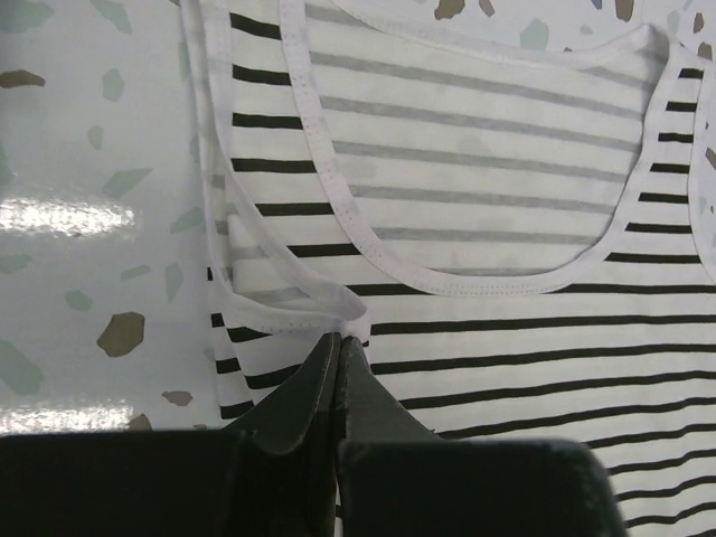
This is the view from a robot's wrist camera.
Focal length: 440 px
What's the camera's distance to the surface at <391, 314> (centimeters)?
about 19.9 cm
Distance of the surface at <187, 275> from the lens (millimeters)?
about 172 mm
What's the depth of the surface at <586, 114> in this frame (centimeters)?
about 23.3 cm
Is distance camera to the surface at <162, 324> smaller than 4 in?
no
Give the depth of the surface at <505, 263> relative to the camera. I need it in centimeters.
about 22.0 cm
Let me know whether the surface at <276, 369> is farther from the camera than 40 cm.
no
